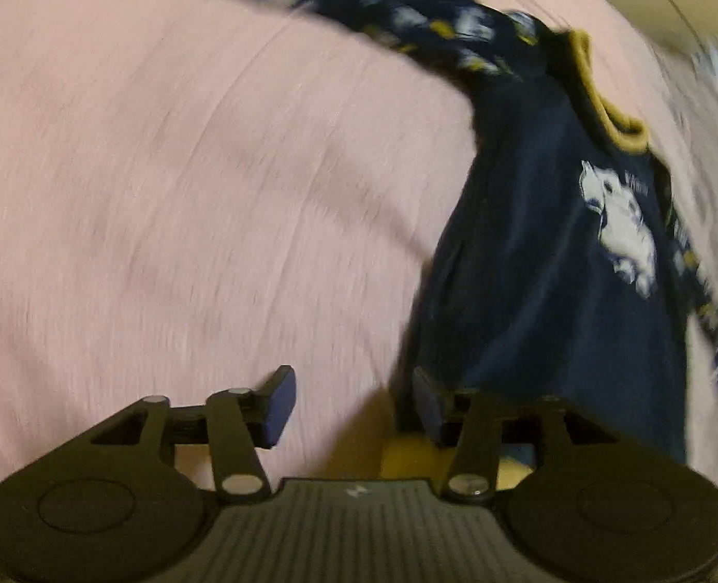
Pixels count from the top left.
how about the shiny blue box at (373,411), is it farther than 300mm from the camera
The camera can't see the shiny blue box from here.
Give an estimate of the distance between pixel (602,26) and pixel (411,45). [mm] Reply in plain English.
approx 715mm
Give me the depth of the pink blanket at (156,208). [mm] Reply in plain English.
191mm from the camera.
